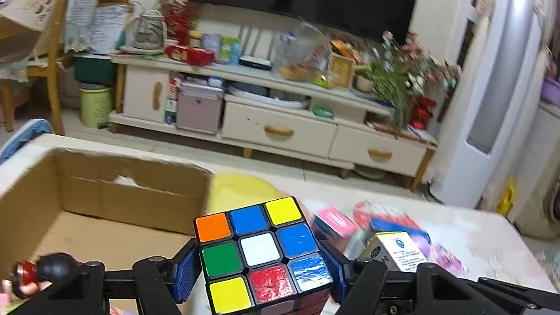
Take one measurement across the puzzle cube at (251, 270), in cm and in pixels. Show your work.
Real span ≈ 4.7 cm
Edges: (205, 281), (319, 254)
Apparent span = sqrt((319 - 205)^2 + (281 - 254)^2) = 117 px
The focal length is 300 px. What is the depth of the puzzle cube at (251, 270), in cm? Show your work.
Depth = focal length * real span / apparent span = 300 * 4.7 / 117 = 12.1 cm
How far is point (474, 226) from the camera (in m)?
0.487
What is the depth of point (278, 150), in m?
1.412
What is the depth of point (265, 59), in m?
1.513
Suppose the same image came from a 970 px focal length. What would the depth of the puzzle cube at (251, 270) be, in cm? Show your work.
Depth = focal length * real span / apparent span = 970 * 4.7 / 117 = 39.0 cm
